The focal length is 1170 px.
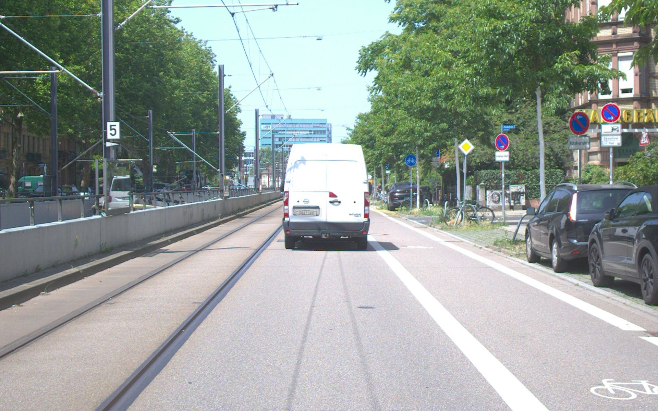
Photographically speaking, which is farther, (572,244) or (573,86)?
(573,86)

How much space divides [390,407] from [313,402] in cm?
54

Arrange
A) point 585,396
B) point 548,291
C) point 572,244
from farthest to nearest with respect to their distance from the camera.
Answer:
point 572,244 > point 548,291 > point 585,396

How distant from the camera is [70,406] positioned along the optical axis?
26.7 feet

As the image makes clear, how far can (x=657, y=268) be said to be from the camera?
14.9 meters

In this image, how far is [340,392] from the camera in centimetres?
874

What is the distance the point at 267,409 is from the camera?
8.17 m

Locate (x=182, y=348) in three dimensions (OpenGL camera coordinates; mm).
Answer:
(-1382, -1396, -11235)

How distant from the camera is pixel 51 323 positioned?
1313 cm

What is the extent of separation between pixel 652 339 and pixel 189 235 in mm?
21657

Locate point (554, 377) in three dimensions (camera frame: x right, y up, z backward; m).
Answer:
(1.86, -1.43, -9.57)

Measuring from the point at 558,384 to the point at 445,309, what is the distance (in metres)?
5.53

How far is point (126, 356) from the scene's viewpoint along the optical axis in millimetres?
10533

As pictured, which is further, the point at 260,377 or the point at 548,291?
the point at 548,291

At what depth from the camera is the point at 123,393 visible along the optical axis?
8.66 m

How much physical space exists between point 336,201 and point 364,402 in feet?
59.9

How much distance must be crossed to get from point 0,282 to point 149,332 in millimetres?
4357

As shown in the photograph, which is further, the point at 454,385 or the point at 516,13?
the point at 516,13

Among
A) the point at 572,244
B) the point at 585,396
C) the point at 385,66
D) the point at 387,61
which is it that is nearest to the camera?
the point at 585,396

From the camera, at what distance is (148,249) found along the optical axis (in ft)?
82.9

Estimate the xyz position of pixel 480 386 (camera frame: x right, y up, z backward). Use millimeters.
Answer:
(1201, -1437, -9166)

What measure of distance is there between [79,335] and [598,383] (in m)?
5.36

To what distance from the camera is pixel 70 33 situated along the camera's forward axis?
65166 millimetres
